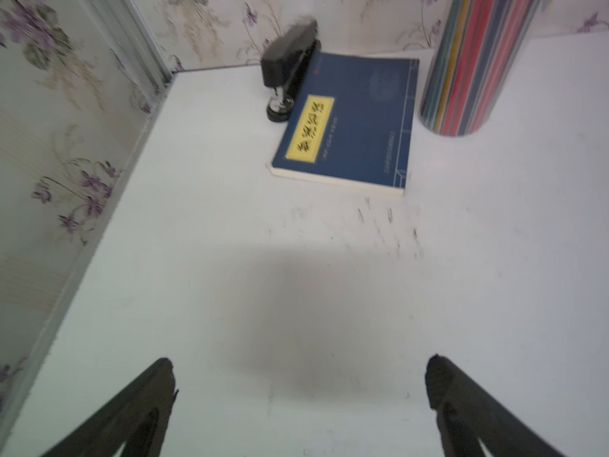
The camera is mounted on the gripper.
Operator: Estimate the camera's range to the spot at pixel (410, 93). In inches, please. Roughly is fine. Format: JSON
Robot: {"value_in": 11}
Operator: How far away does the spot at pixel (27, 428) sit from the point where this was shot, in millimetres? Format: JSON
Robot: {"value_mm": 184}
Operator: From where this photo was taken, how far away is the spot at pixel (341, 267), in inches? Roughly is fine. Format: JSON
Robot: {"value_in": 8}
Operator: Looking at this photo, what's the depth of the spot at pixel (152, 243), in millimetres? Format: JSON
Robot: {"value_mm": 243}
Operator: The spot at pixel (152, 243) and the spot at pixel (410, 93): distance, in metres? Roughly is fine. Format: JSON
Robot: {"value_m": 0.30}
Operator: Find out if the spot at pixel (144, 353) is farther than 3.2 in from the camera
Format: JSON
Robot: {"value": true}
